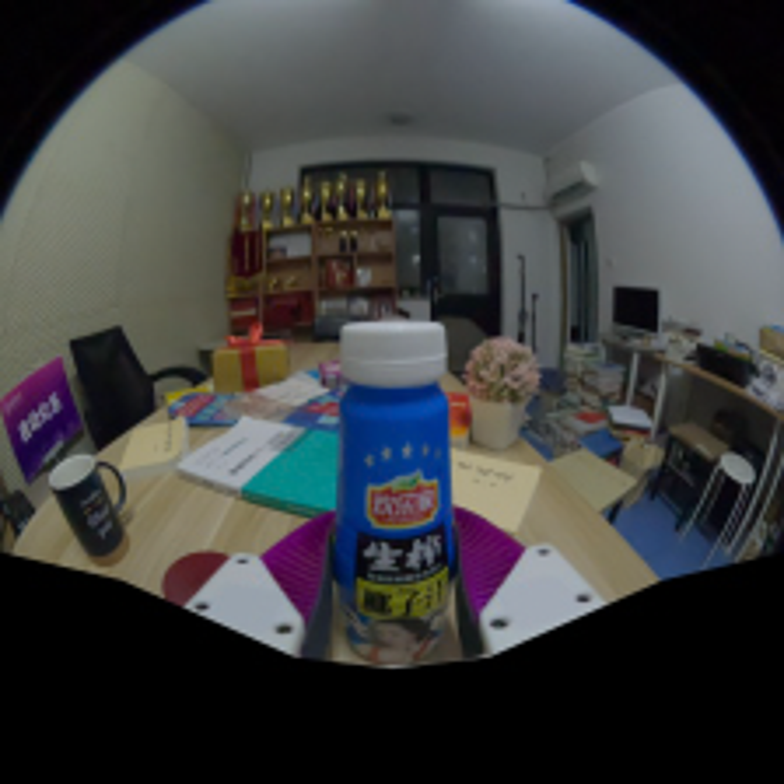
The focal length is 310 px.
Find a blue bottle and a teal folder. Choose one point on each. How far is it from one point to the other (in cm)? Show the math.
Blue bottle: at (393, 551), depth: about 9.5 cm
Teal folder: at (302, 481), depth: about 35.2 cm
Offset in the image plane: about 12.5 cm
Depth offset = 35.2 - 9.5 = 25.7 cm
Total distance = sqrt(offset in the image plane^2 + depth offset^2) = sqrt(12.5^2 + 25.7^2) = 28.6 cm
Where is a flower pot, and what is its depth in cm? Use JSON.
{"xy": [495, 425], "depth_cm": 45.0}
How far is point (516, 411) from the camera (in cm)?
44.8
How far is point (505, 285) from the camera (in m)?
3.39
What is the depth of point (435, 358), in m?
0.10
